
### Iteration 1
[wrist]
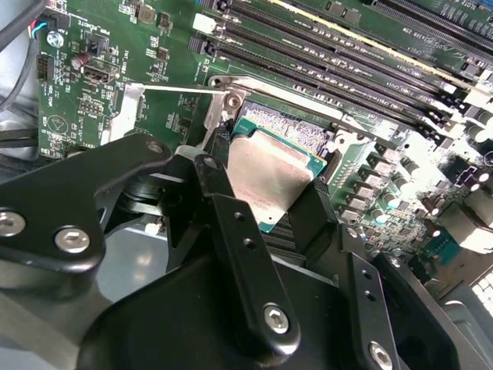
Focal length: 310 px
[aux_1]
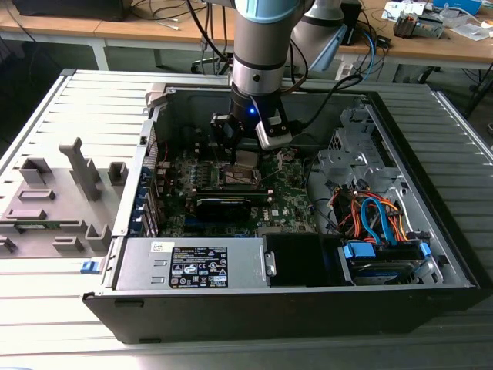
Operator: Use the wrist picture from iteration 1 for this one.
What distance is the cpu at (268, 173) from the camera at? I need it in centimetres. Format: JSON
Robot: {"answer_cm": 14.4}

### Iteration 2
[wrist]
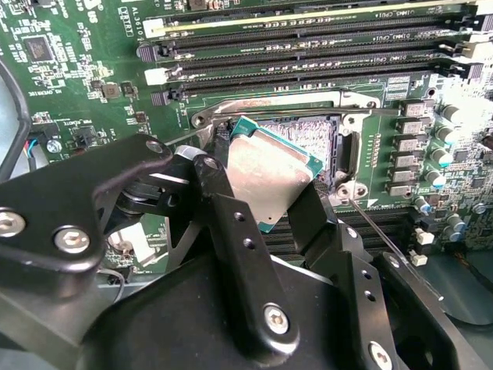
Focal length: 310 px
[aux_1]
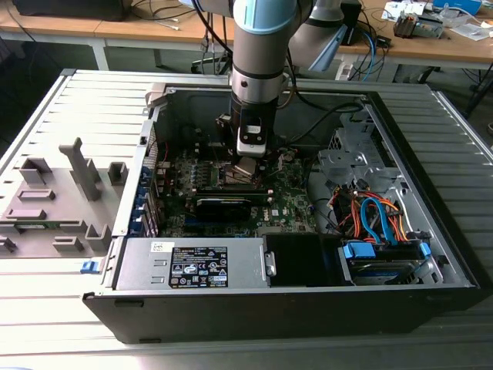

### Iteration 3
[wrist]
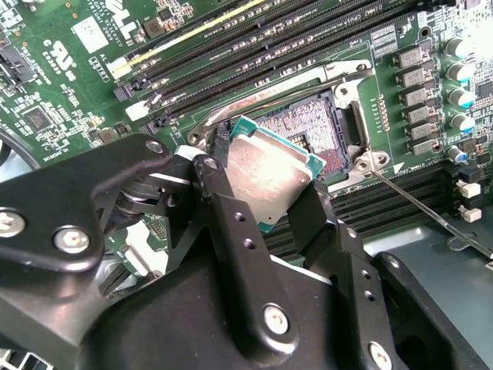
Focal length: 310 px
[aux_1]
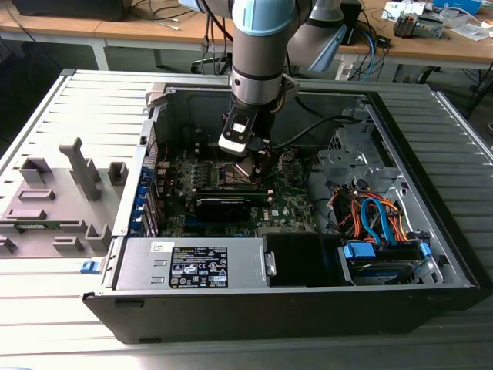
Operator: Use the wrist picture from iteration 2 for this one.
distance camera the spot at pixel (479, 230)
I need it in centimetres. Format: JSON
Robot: {"answer_cm": 21.7}
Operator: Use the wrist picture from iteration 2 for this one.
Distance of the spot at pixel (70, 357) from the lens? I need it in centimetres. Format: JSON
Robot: {"answer_cm": 5.6}
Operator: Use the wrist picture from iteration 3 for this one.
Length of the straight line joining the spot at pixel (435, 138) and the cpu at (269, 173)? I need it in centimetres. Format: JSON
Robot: {"answer_cm": 10.7}
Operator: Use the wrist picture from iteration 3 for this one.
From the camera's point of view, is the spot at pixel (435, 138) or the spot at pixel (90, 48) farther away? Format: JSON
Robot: {"answer": "spot at pixel (435, 138)"}
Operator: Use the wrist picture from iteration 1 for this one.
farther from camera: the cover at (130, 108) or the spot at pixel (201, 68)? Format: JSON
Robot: {"answer": "spot at pixel (201, 68)"}
